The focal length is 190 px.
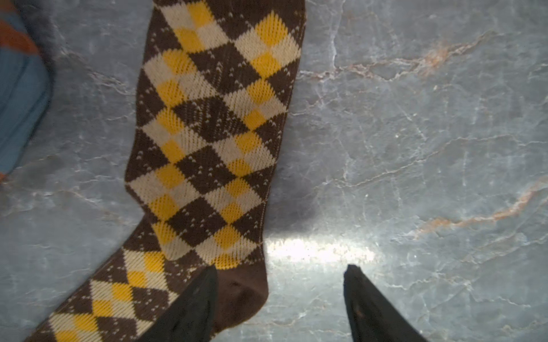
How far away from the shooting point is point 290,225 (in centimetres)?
12.5

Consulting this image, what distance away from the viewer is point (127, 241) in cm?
11.7

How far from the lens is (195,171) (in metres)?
0.108

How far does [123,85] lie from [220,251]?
0.338 ft

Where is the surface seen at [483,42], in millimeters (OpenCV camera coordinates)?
(124, -71, 114)

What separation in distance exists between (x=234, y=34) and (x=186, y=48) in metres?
0.025

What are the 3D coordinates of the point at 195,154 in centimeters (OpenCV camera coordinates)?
(-4.4, -0.7, 10.5)

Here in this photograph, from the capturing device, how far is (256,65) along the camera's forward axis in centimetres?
9.9

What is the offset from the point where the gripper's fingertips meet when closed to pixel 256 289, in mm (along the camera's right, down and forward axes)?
(-12, 18, 21)

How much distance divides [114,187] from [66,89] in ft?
0.181

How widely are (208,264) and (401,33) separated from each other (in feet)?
0.554

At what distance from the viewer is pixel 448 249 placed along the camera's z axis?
0.134 meters

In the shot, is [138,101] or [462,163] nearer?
[138,101]

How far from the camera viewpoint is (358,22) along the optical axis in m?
0.108

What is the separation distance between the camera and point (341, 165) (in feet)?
0.396

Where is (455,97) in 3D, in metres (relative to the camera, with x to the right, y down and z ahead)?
(0.110, -0.041, 0.118)

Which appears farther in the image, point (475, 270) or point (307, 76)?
point (475, 270)

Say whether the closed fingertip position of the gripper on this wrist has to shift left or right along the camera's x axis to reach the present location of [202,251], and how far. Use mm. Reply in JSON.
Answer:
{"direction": "left", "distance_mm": 44}

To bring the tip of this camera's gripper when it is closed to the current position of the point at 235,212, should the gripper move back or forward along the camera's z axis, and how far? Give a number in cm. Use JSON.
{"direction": "forward", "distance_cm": 2.2}

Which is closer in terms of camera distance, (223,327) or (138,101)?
(138,101)

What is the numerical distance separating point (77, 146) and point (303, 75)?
13.5 cm

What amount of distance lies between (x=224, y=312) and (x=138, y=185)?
9.0 cm

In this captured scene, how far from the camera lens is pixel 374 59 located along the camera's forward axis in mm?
112

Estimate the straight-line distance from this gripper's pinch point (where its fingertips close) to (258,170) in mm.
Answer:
52

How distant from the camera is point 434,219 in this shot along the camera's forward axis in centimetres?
13.0
